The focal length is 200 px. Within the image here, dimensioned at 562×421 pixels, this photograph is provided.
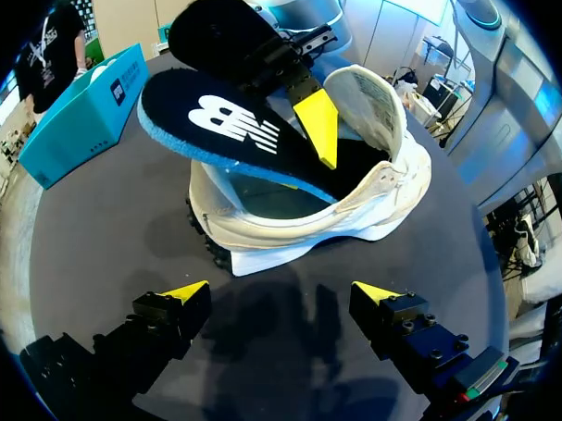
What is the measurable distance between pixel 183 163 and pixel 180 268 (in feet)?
0.473

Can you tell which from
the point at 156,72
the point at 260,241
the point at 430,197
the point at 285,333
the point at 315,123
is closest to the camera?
the point at 315,123

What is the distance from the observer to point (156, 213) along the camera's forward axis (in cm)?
20.6

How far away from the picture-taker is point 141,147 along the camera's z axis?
0.257 metres

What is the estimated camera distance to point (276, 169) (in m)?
0.077

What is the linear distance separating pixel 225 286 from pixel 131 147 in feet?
0.948

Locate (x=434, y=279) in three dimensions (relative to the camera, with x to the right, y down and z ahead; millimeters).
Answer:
(199, 90, 184)

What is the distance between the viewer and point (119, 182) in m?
0.223

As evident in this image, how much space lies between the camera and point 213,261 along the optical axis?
18.7 centimetres

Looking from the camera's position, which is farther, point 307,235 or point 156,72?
point 156,72

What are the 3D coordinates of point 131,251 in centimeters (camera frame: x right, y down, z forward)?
(-17.9, 4.9, 18.1)

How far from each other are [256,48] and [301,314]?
23.2 centimetres

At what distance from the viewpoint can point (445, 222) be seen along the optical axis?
22.3 centimetres

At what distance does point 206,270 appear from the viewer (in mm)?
182

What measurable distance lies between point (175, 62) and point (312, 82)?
66.9 centimetres

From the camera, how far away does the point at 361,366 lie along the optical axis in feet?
0.461

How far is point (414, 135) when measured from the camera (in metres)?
0.313

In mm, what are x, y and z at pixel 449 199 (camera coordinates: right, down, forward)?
(291, -19, 245)

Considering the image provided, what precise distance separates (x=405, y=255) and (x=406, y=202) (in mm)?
71

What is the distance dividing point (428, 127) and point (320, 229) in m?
2.456

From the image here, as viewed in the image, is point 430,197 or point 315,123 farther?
point 430,197

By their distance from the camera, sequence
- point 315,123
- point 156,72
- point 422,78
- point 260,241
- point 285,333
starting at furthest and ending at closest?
point 422,78
point 156,72
point 285,333
point 260,241
point 315,123

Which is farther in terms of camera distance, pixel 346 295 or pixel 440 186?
pixel 440 186
